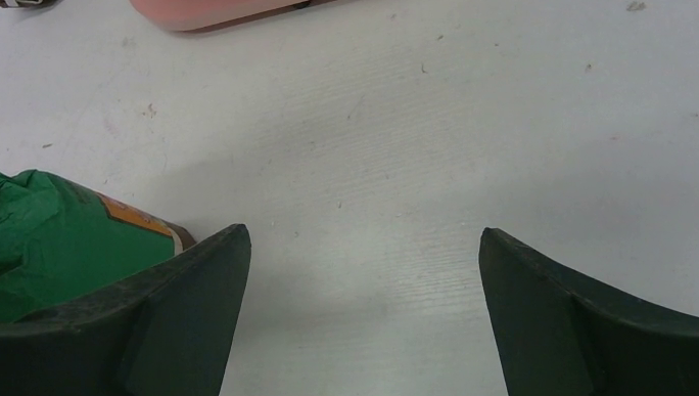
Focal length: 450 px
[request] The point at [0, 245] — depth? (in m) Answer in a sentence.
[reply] Along the camera's viewing axis, the point at [0, 245] is 0.231 m out.
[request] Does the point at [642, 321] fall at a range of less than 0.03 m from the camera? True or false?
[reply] False
